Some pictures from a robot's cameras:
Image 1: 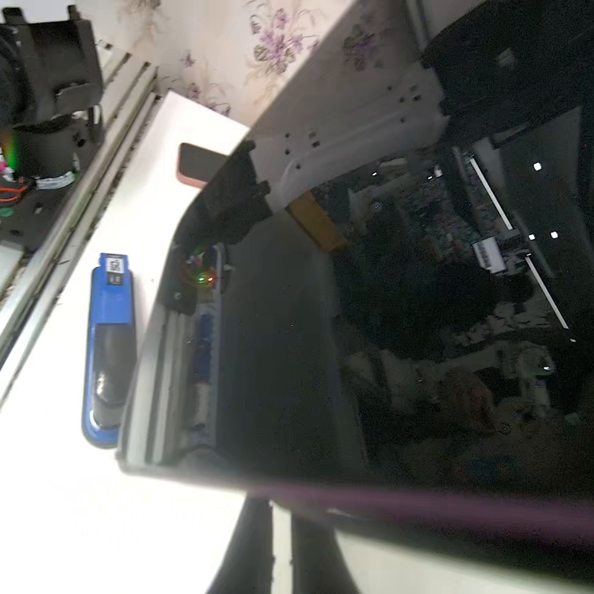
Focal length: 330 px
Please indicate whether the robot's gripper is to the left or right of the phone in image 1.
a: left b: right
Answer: b
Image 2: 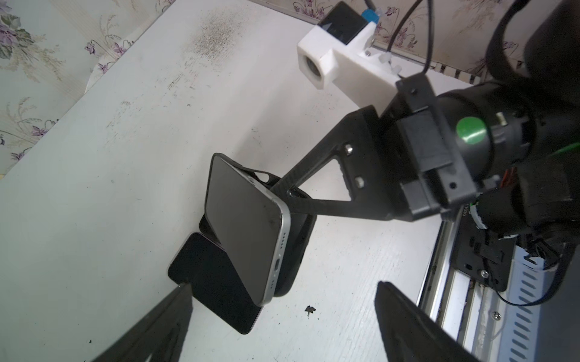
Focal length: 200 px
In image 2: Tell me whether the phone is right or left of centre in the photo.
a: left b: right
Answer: a
